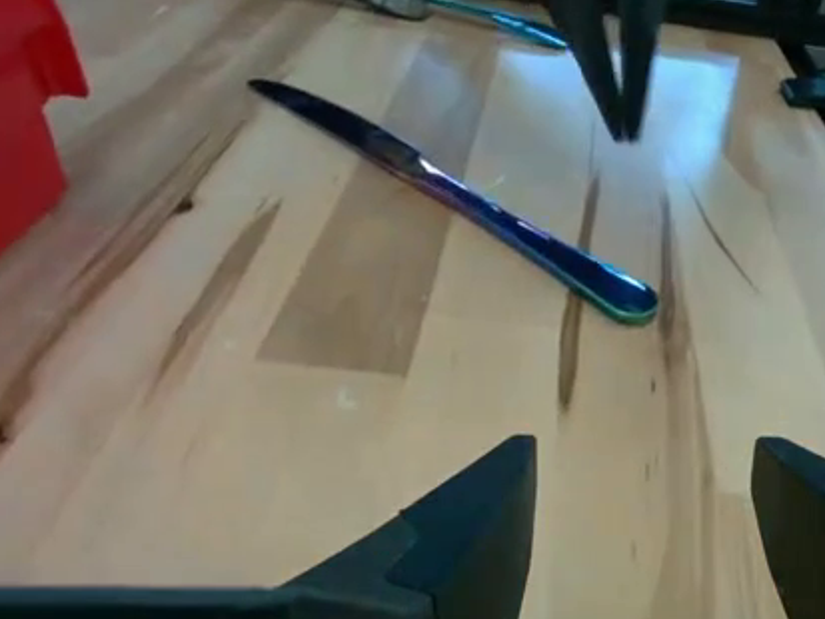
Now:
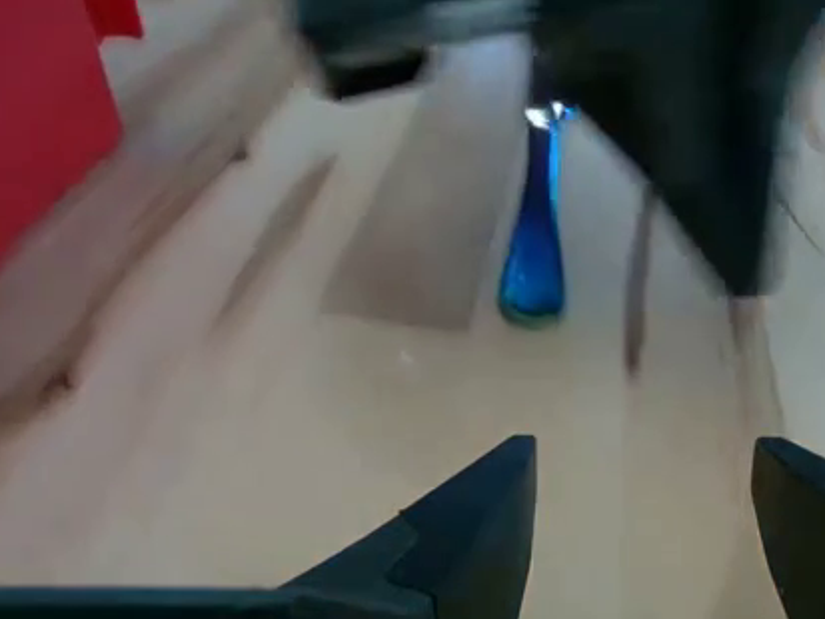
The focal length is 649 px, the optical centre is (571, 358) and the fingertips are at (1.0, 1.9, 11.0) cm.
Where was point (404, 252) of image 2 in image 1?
[346, 297]
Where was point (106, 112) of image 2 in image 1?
[50, 171]
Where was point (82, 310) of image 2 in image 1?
[21, 364]
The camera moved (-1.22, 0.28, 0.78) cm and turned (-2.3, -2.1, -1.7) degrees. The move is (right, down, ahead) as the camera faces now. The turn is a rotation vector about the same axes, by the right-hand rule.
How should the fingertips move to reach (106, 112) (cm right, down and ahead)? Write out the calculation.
In image 1: (50, 171)
Lens distortion: small, but the shift is too small to rely on once the turn is undone
Depth by eye ≈ 21.0 cm
Right of the camera ≈ -15.2 cm
Down from the camera ≈ -8.1 cm
From the fingertips = (right, down, depth) - fingertips = (-15.2, -8.1, 21.0) - (1.0, 1.9, 11.0) = (-16.2, -10.0, 10.0) cm
Between the fingers? no
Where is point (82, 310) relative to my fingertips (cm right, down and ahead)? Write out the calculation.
In image 1: (21, 364)
Lens distortion: small, but the shift is too small to rely on once the turn is undone
Depth by eye ≈ 16.8 cm
Right of the camera = (x - centre x) · depth / focal length = (82 - 571) · 16.8 / 649 = -12.7 cm
Down from the camera = (y - centre y) · depth / focal length = (310 - 358) · 16.8 / 649 = -1.2 cm
From the fingertips = (right, down, depth) - fingertips = (-12.7, -1.2, 16.8) - (1.0, 1.9, 11.0) = (-13.7, -3.1, 5.8) cm
Between the fingers? no
